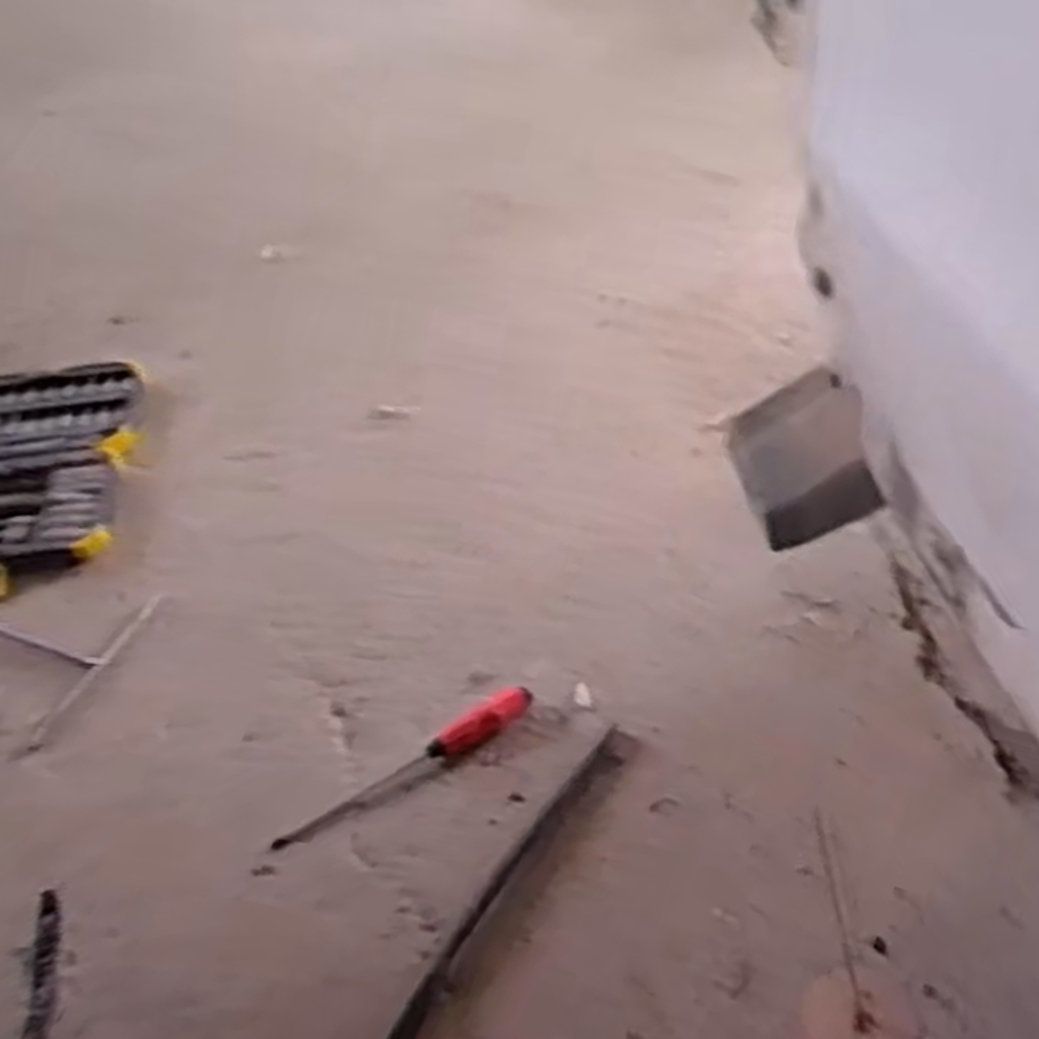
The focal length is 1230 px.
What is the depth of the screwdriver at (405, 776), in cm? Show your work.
Edges: (275, 852), (522, 686)
Actual span across the view ≈ 27.3 cm
Span in the image = √((522 − 275)² + (852 − 686)²) = 298 px
Depth = focal length × actual span / span in the image = 1230 × 27.3 / 298 = 112.7 cm
